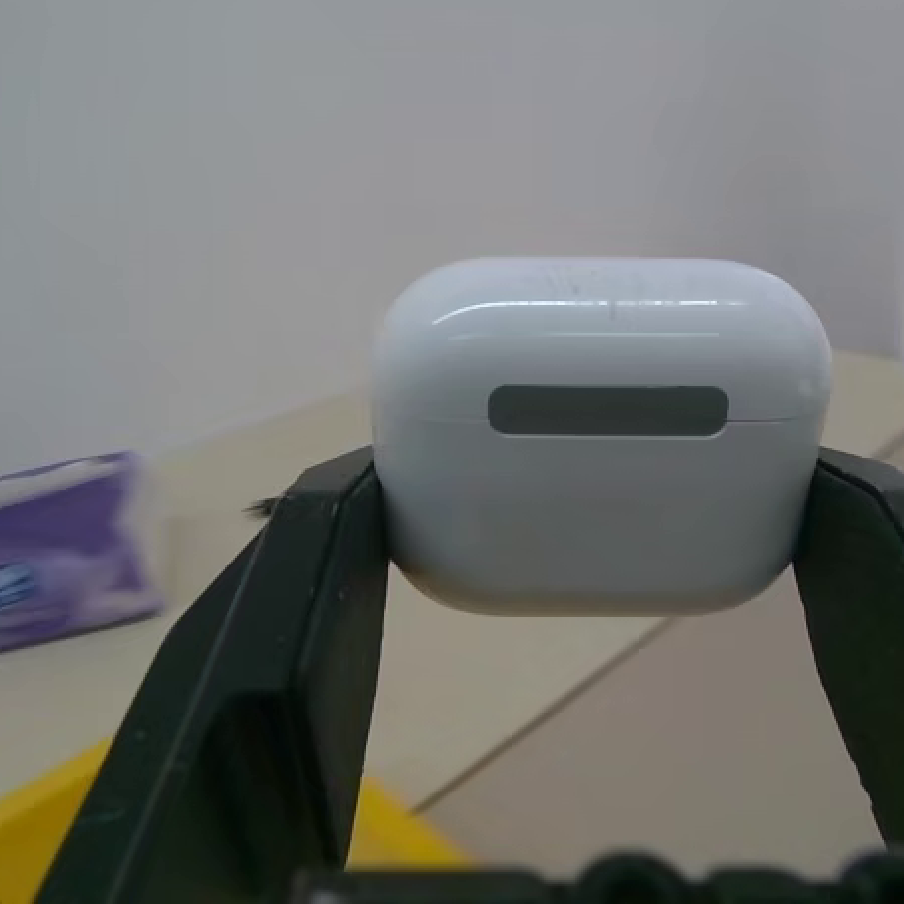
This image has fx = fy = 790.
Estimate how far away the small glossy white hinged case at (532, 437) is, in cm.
8.5
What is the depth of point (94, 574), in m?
0.36
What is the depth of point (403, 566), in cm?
9.2
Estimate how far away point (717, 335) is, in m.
0.08
